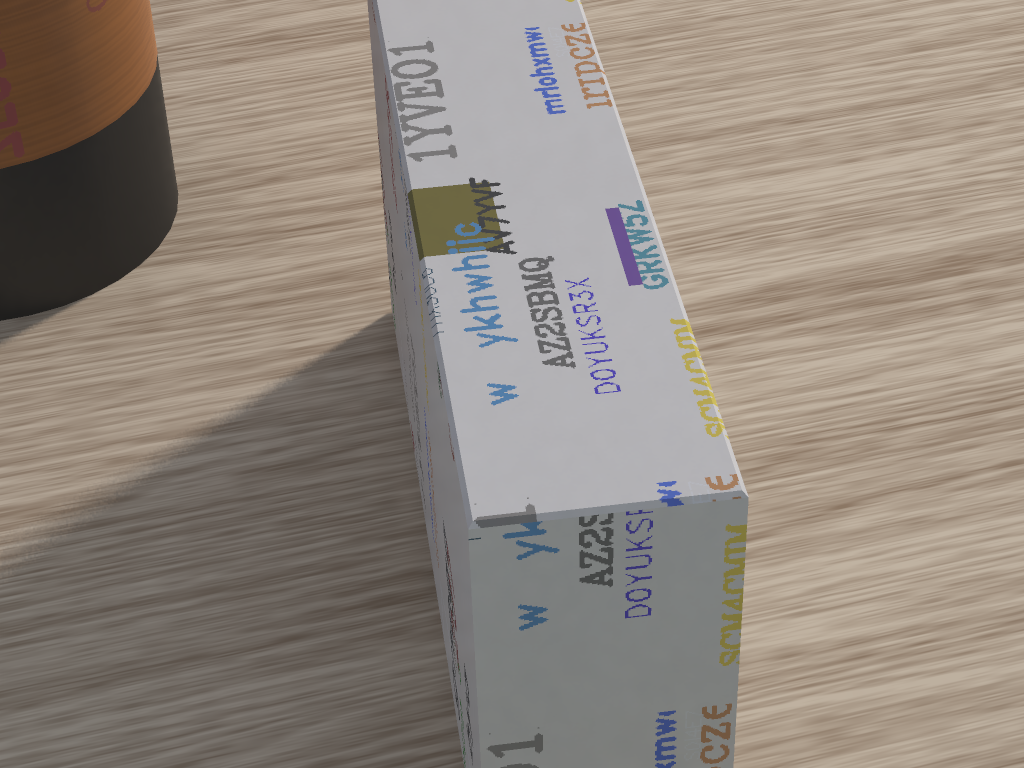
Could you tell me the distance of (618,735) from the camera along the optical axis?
32.6 centimetres

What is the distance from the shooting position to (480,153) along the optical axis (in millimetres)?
369

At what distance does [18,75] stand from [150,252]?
0.066 meters

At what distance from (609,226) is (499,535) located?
0.073m

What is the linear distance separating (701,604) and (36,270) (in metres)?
0.227

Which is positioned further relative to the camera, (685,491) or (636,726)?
(636,726)

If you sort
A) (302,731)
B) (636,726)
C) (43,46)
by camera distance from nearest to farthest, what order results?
(636,726), (302,731), (43,46)

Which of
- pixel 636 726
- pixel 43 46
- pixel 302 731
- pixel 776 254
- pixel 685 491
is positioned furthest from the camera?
pixel 776 254

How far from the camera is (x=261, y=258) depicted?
0.504 m

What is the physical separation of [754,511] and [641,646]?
0.396 feet

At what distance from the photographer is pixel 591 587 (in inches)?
12.03

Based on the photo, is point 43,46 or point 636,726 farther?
point 43,46

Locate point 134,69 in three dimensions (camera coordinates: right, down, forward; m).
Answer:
(-0.085, -0.071, 0.481)

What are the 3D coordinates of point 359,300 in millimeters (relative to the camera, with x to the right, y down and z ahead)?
(-35, -19, 490)

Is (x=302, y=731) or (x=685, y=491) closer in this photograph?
(x=685, y=491)

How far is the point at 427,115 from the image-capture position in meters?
0.379

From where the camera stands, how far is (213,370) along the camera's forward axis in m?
0.471

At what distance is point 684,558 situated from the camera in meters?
0.304

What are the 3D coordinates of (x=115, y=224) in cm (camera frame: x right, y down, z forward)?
(-9.1, -3.7, 49.1)

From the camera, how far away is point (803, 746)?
382mm

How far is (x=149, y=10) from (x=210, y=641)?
16.2 cm

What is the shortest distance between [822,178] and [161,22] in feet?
0.638

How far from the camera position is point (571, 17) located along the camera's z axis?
1.329 feet
